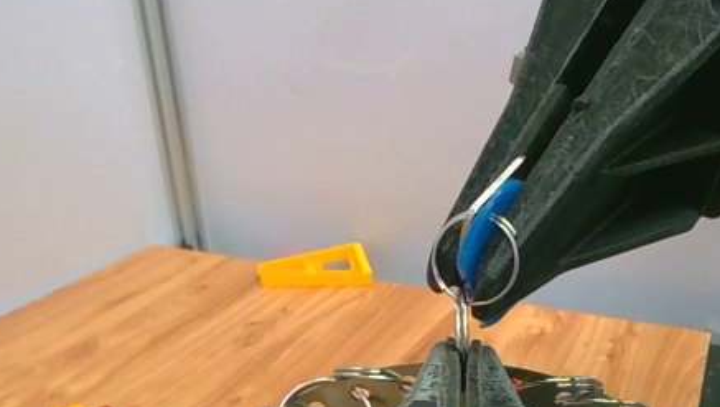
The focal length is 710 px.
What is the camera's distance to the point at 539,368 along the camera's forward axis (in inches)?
24.39

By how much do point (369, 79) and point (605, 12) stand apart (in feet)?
2.266

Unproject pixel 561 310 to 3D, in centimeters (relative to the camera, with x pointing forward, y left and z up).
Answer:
(72.3, -21.2, -11.2)

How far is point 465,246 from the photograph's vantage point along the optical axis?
0.140 metres

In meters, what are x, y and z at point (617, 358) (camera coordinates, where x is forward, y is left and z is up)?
(0.625, -0.238, -0.143)

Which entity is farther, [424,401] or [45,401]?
[45,401]

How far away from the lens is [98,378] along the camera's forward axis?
2.190 ft

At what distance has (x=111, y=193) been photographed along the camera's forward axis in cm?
92.4

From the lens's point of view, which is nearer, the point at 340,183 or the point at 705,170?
the point at 705,170

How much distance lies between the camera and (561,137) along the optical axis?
13.9 cm

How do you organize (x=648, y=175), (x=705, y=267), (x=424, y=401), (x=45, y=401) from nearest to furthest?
(x=424, y=401) < (x=648, y=175) < (x=45, y=401) < (x=705, y=267)

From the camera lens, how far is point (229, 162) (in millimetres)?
964

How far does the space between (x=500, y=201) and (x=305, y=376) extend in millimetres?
527

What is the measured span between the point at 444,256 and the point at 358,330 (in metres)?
0.581

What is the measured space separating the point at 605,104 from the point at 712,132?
0.042m

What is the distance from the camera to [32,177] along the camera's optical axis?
835 mm

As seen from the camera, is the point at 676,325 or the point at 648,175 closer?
the point at 648,175

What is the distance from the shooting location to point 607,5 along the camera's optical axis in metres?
0.145

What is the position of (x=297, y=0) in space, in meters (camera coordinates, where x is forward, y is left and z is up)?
(0.847, 0.065, 0.225)

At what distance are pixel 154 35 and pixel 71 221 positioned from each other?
247 millimetres

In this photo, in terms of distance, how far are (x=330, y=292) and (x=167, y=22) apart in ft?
1.313

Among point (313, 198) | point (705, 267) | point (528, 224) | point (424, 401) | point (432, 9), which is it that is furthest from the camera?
point (313, 198)

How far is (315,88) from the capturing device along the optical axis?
2.844 ft
